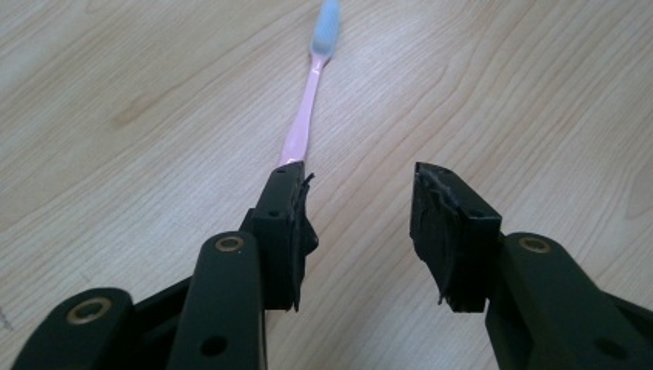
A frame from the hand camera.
(1) Give the depth of pixel (487,48) relative to the camera.
Solution: roughly 18.8 cm
(2) In terms of distance from the camera, by what margin does pixel (334,87) exceed pixel (145,289)?
Solution: roughly 2.5 cm
(3) How far is pixel (515,79) from me, looking through this camera?
Solution: roughly 18.6 cm
(4) How much is the distance from pixel (145,289) to pixel (334,87)?
Solution: roughly 13.3 cm
(5) Between pixel (487,48) and pixel (492,71), what's the distance?
Solution: roughly 1.4 cm
(6) What's the camera depth reading for pixel (281,130)?
Solution: roughly 16.8 cm
